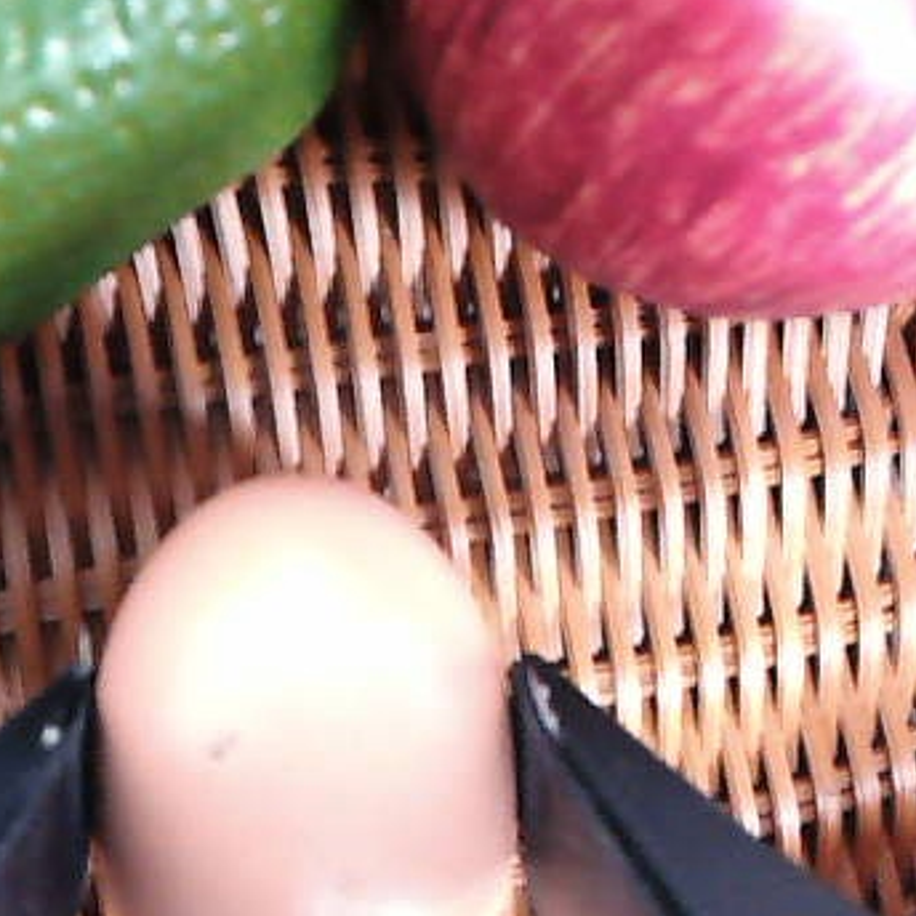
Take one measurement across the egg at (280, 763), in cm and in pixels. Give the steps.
Physical size ≈ 3.8 cm
Edge pixels: (100, 766), (510, 760)
Apparent size = sqrt((510 - 100)^2 + (766 - 760)^2) = 410 px
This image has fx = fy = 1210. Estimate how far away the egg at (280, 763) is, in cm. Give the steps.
Distance from the camera = focal length * physical size / apparent size = 1210 * 3.8 / 410 = 11.2 cm
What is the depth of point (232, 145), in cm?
10.8
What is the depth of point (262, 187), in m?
0.141
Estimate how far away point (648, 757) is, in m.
0.102
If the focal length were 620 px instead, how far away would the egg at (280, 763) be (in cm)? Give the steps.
Distance from the camera = focal length * physical size / apparent size = 620 * 3.8 / 410 = 5.7 cm
